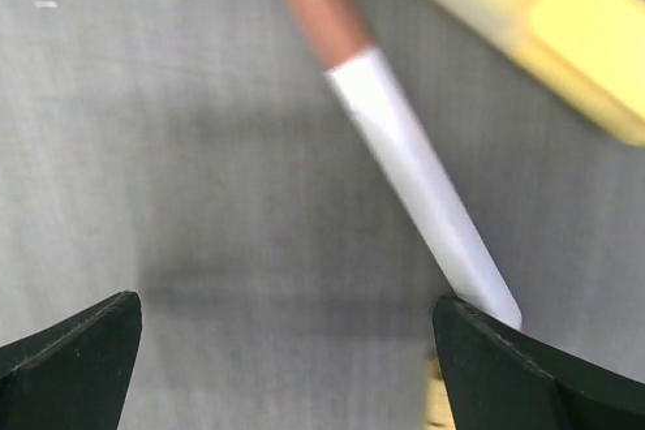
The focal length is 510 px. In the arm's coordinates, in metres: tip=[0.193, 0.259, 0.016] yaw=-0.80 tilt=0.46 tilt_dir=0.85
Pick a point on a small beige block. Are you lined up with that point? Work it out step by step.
Small beige block: at (437, 422)
Going straight down, the gripper lands at: (285, 299)
Error right in the image ≈ 0.046 m
Error up in the image ≈ -0.035 m
Image right, in the arm's axes = (cos(yaw), sin(yaw)) = (cos(-0.80), sin(-0.80)) = (0.697, -0.717)
Image up, in the arm's axes = (-sin(yaw), cos(yaw)) = (0.717, 0.697)
Move = error right × image right + error up × image up = 0.046 × (0.697, -0.717) + (-0.035) × (0.717, 0.697) = (0.007, -0.057) m
Goal = tip + move = (0.193, 0.259) + (0.007, -0.057) = (0.200, 0.202) m
Distance to move = √(0.007² + (-0.057)²) = 0.057 m
Lined up (within 0.02 m)? 0.057 ≥ 0.02, so no
